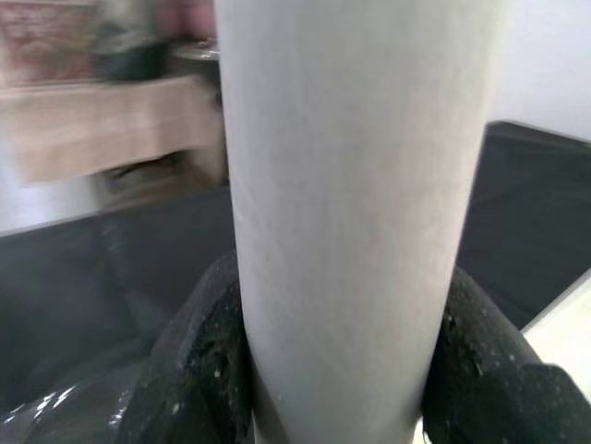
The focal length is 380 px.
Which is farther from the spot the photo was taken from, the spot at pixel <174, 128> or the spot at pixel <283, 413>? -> The spot at pixel <174, 128>.
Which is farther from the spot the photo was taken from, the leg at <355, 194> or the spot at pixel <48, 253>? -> The spot at pixel <48, 253>.
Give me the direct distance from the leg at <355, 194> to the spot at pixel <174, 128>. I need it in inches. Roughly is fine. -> Approx. 36 inches.
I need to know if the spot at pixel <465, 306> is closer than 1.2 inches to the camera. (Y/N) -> N.
